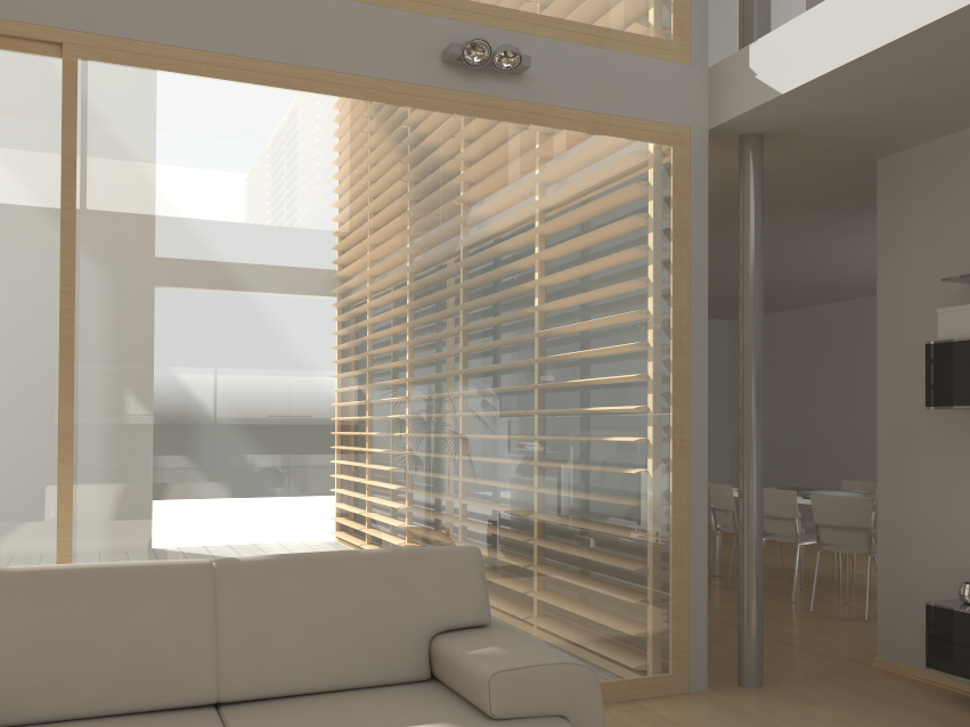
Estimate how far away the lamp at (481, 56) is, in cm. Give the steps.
Edges: (443, 50), (531, 63)
Actual span ≈ 37.7 cm
Span in the image = √((531 - 443)² + (63 - 50)²) = 89 px
Focal length ≈ 1010 px
Depth = focal length · actual span / span in the image = 1010 · 37.7 / 89 = 427.8 cm
